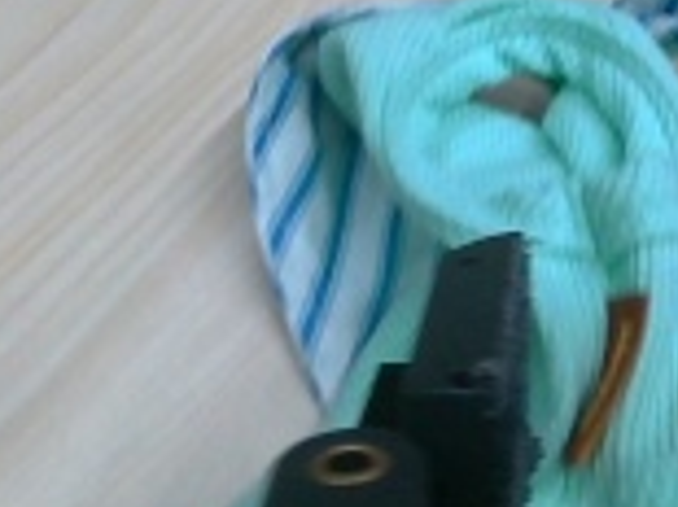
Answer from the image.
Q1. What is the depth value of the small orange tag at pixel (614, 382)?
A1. About 0.151 m

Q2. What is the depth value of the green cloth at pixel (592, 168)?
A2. About 0.174 m

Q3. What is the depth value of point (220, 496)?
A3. About 0.198 m

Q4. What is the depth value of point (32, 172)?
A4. About 0.242 m

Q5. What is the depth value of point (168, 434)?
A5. About 0.206 m

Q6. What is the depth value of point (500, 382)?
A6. About 0.076 m

